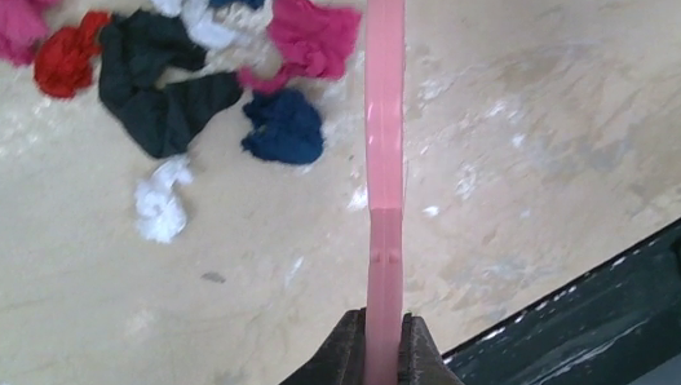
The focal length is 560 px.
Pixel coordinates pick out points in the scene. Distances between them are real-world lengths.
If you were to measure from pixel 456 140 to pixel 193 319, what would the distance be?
0.211 m

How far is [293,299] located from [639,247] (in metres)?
0.266

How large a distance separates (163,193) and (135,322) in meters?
0.091

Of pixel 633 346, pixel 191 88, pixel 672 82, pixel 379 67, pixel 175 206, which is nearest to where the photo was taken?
pixel 379 67

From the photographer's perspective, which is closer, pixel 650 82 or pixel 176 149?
pixel 176 149

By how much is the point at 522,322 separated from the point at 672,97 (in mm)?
199

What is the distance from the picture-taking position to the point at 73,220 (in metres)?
0.352

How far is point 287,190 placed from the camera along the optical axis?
1.190 ft

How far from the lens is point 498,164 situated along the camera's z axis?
37.5cm

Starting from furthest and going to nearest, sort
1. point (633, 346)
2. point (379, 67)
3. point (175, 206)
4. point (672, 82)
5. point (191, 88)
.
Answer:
point (633, 346)
point (672, 82)
point (175, 206)
point (191, 88)
point (379, 67)

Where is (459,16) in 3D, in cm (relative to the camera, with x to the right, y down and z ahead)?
(7.5, -10.9, 34.6)

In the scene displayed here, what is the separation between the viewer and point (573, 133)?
375mm

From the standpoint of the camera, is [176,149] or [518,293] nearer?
[176,149]

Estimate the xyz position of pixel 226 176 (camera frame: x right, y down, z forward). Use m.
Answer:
(-0.068, -0.009, 0.356)

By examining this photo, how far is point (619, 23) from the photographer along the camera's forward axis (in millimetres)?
359

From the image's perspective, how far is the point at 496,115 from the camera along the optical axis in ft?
1.199

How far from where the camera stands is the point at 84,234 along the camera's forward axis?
355 mm

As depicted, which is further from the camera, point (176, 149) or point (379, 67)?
point (176, 149)

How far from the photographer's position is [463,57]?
1.158 feet

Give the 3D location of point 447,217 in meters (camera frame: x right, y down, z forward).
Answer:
(0.075, 0.018, 0.380)

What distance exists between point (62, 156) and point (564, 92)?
0.314 m

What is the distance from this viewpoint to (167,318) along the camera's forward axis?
0.375m

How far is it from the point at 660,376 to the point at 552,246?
16.9 cm
